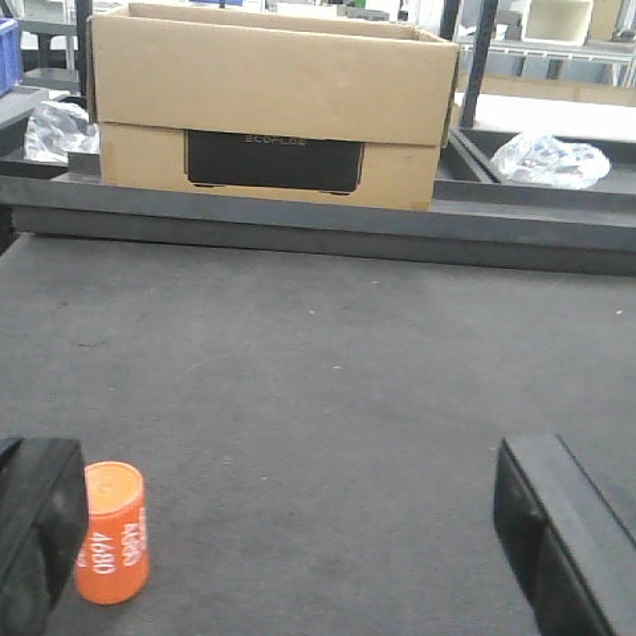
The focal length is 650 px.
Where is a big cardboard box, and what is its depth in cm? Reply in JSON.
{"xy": [219, 100], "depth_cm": 83.3}
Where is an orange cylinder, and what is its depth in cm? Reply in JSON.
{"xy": [113, 563], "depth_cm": 39.2}
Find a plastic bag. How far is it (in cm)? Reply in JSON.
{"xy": [534, 158], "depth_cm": 157.6}
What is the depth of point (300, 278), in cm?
84.2
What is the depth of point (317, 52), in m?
0.811
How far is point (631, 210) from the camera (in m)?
1.122
